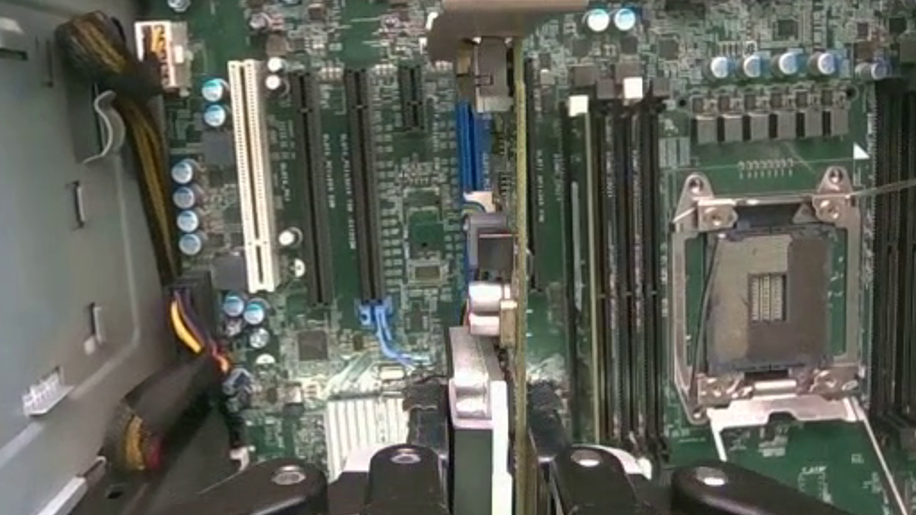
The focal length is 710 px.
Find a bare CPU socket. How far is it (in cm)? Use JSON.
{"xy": [764, 283], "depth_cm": 27.9}
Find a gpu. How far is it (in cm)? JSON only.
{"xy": [478, 408], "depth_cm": 13.4}
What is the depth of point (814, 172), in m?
0.275
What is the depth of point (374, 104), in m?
0.267
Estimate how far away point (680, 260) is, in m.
0.276
